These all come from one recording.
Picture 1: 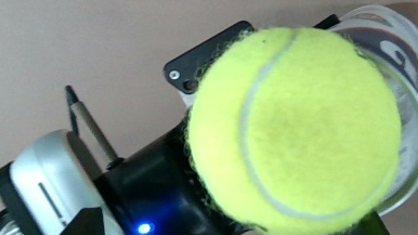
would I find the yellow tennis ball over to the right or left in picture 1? Right
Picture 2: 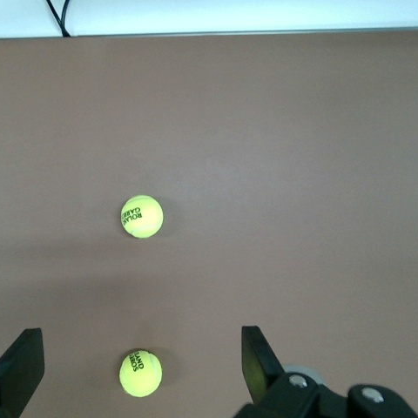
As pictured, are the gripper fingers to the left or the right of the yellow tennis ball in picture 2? Right
